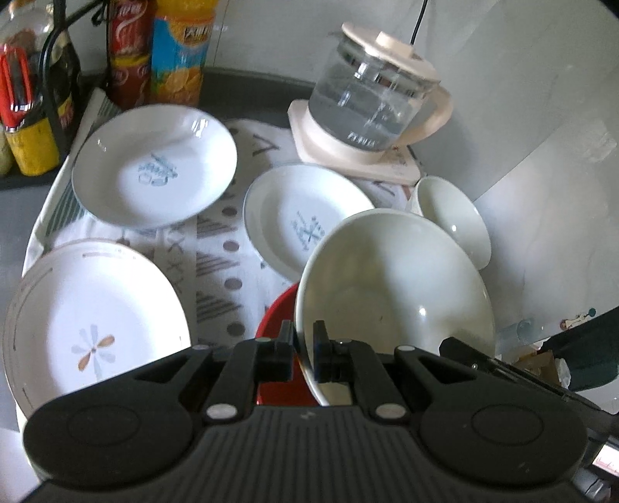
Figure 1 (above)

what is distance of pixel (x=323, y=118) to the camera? Relative to the camera, pixel (x=323, y=118) sits at a depth of 357 millimeters.
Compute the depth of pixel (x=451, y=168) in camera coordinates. The depth of pixel (x=451, y=168) is 741 millimeters.
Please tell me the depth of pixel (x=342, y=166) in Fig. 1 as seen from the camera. The range from the camera to pixel (x=342, y=166) in Fig. 1 is 388 millimeters.
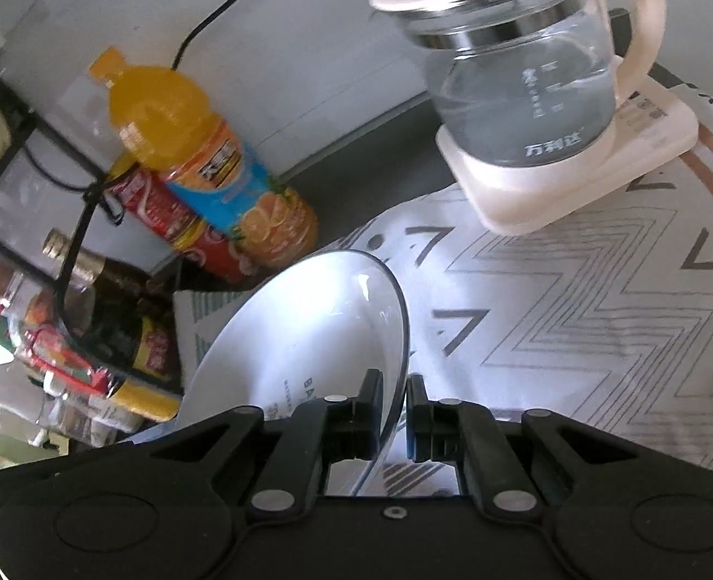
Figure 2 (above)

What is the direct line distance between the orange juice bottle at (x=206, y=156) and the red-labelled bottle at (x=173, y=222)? The direct distance between the orange juice bottle at (x=206, y=156) and the red-labelled bottle at (x=173, y=222) works out to 102 millimeters.
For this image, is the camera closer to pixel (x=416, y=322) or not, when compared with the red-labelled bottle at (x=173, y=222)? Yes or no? yes
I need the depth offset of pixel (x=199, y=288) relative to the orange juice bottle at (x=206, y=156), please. The difference in camera distance, pixel (x=199, y=288) minus the orange juice bottle at (x=206, y=156), is 128 millimeters.
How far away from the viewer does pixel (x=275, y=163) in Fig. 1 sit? The distance from the camera to pixel (x=275, y=163) in Fig. 1 is 371 millimeters.
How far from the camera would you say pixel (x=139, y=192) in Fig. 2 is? The picture puts pixel (x=139, y=192) in Fig. 2 at a depth of 346 millimeters.
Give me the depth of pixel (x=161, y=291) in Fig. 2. In camera coordinates, pixel (x=161, y=291) in Fig. 2 has a depth of 423 millimeters.
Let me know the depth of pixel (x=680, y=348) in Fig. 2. Pixel (x=680, y=348) in Fig. 2 is at a depth of 199 millimeters.
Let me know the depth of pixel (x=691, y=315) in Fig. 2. The estimated depth of pixel (x=691, y=315) in Fig. 2 from the camera is 202 millimeters.
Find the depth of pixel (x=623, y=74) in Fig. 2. The z-distance from the camera to pixel (x=623, y=74) in Fig. 2 is 250 millimeters.
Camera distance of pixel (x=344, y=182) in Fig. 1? The depth of pixel (x=344, y=182) in Fig. 1 is 366 millimeters.
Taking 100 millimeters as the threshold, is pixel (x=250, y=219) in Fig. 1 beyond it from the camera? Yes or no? yes
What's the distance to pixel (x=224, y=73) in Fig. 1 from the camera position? The estimated depth of pixel (x=224, y=73) in Fig. 1 from the camera is 377 millimeters.
